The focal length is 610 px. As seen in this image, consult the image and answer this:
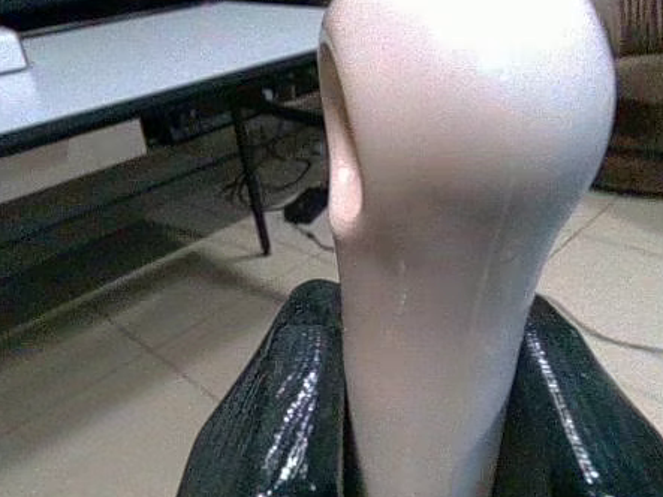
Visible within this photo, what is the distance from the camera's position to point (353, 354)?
0.224ft

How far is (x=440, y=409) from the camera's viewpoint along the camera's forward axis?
2.58 inches

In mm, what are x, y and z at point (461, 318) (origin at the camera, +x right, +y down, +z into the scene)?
(13, 7, 60)

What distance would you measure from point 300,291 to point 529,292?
0.098ft

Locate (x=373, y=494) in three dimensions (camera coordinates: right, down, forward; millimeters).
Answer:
(5, 31, 75)

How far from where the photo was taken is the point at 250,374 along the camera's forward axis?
69mm

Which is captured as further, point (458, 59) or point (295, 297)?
point (295, 297)

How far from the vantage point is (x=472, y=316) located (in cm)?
6.0

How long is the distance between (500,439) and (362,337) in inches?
0.91

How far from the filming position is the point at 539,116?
57 mm

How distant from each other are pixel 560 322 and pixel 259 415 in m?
0.04

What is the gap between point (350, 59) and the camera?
0.200 ft

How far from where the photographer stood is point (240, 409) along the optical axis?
0.06 meters

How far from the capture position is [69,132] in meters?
0.78

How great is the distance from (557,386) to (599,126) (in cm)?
2.7

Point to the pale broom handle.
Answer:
(454, 193)
